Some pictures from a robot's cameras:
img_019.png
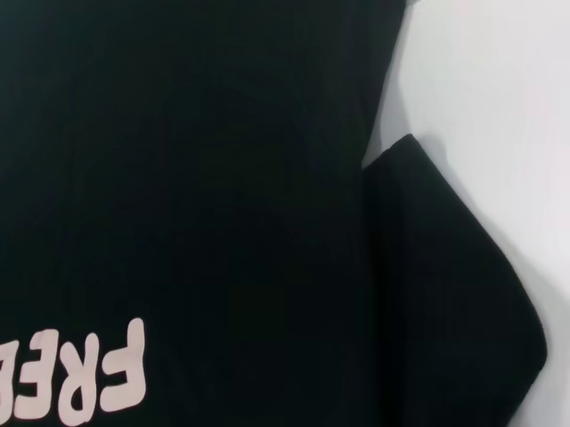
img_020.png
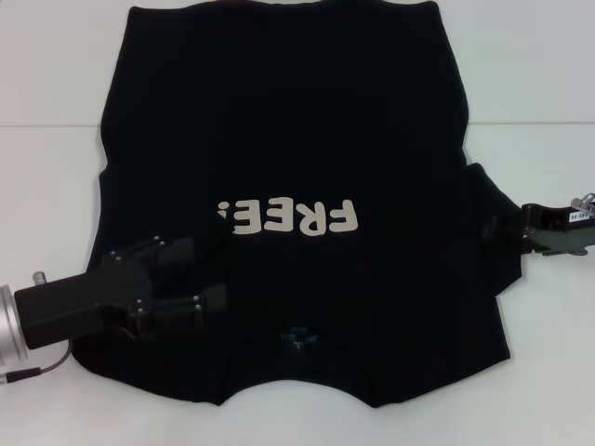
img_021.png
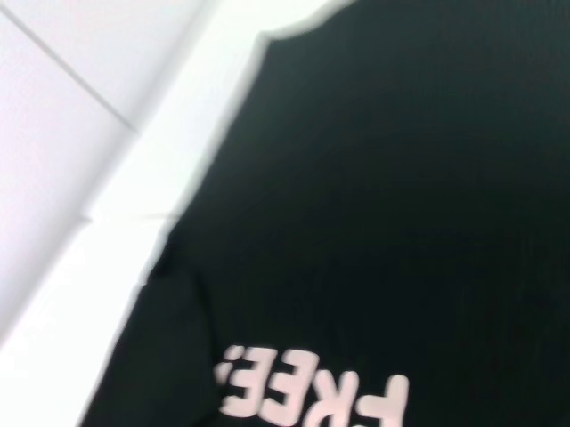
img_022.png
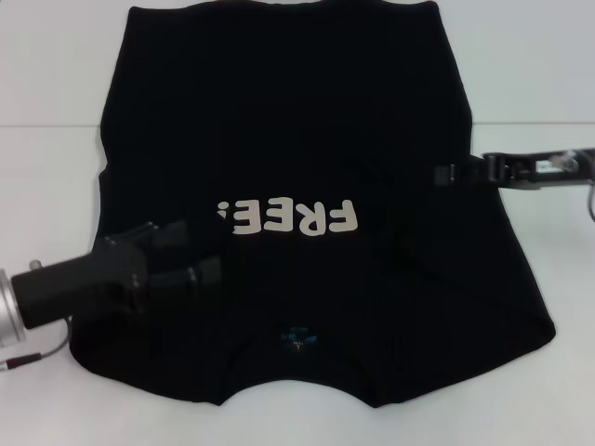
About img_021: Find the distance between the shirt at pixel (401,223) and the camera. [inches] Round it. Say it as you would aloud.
Sixteen inches
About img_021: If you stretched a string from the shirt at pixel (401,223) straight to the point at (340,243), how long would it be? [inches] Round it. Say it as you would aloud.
Two inches
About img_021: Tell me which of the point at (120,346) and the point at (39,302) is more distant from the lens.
The point at (39,302)
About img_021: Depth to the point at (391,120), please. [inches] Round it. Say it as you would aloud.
Twenty inches
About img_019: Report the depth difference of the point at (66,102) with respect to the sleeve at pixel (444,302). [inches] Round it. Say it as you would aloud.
Nine inches
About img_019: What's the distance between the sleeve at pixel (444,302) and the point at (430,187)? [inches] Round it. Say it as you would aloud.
Two inches
